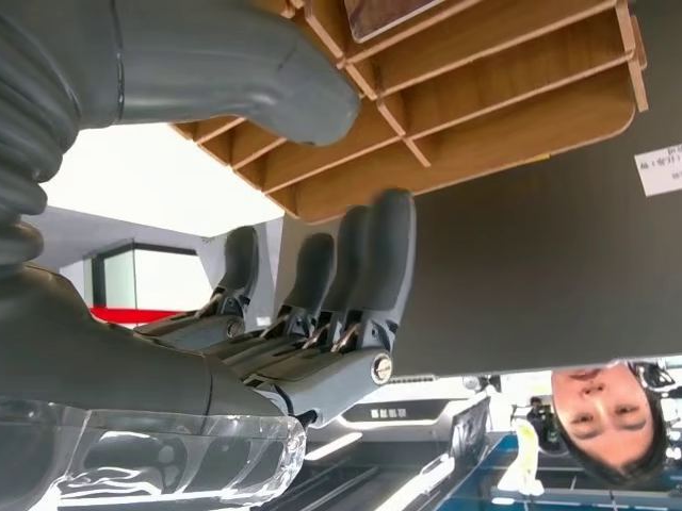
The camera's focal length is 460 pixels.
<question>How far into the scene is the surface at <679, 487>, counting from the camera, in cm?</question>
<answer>338.3 cm.</answer>
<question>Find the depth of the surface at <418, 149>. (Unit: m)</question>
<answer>0.234 m.</answer>
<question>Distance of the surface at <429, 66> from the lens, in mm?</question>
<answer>193 mm.</answer>
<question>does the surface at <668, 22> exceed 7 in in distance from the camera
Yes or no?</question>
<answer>Yes.</answer>
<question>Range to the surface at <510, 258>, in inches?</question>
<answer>11.4 in.</answer>
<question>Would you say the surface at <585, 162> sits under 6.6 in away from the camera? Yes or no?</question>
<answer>No.</answer>
